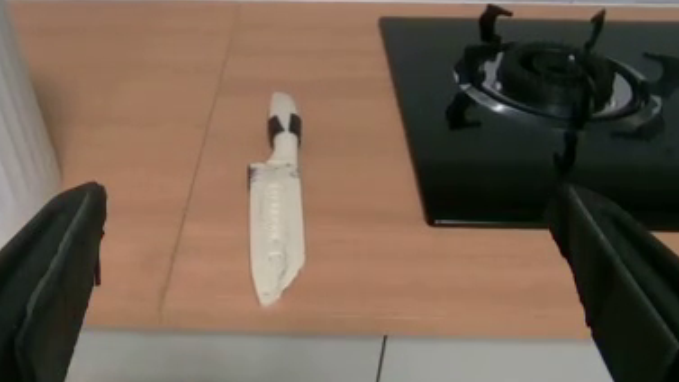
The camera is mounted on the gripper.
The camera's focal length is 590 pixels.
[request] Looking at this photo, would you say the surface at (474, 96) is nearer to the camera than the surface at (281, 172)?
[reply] No
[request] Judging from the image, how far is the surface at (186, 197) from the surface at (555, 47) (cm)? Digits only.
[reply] 46.2
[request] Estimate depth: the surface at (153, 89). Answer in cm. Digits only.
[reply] 62.6
